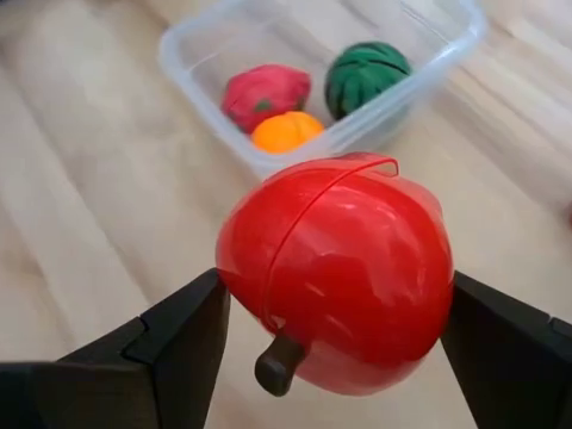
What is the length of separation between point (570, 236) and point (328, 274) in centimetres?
25.7

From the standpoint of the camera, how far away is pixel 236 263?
87 millimetres

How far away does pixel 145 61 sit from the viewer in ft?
1.115

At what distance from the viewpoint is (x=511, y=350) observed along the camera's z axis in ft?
0.236

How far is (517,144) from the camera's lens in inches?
11.22

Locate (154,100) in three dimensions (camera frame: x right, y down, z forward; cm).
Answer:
(-10.7, -9.3, 32.1)

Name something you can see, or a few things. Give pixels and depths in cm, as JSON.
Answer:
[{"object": "shiny red apple", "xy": [335, 272], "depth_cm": 7.6}]

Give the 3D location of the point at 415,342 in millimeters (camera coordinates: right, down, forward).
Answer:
(26, 26, 76)

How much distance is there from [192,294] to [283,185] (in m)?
0.031

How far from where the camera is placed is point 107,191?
0.286 m

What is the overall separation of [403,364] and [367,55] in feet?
0.714

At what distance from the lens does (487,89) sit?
1.013 ft

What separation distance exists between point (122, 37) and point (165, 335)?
0.362 meters

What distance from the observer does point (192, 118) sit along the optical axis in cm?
31.1

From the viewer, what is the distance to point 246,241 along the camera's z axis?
86 mm

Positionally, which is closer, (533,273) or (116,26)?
(533,273)

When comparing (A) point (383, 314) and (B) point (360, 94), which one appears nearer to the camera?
(A) point (383, 314)

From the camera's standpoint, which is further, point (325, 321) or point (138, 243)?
point (138, 243)
